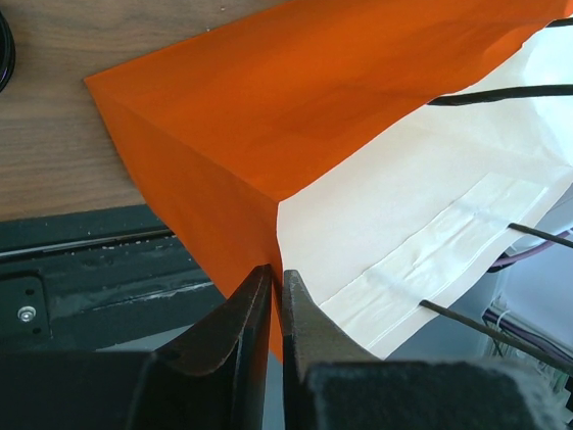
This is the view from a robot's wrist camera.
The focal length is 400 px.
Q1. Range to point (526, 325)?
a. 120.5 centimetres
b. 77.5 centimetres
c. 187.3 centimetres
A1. b

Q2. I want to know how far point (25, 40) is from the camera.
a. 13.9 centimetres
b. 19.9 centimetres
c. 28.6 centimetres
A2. c

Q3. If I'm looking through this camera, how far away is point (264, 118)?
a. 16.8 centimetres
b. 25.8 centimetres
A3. a

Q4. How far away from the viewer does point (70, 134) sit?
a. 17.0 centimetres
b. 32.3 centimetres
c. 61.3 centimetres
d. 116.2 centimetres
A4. b

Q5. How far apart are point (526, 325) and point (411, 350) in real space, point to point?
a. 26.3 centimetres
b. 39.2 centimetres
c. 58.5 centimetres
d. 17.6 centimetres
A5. a

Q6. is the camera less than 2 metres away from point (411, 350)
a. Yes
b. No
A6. a

